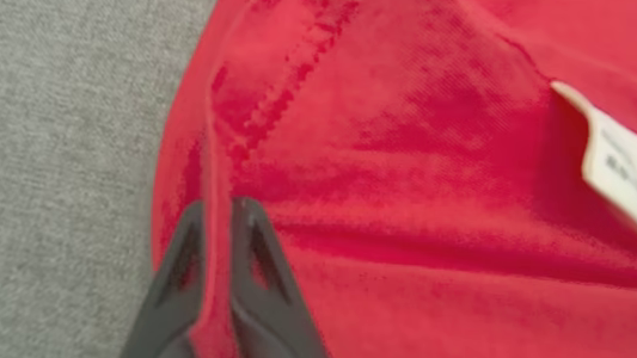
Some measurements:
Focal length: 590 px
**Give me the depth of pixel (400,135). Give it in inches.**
5 in

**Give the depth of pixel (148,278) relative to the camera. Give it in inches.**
4 in

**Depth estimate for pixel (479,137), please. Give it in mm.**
134 mm

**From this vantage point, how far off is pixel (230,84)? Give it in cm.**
12 cm

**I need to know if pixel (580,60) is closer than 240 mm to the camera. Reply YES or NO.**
YES

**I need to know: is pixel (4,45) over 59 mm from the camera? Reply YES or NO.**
YES

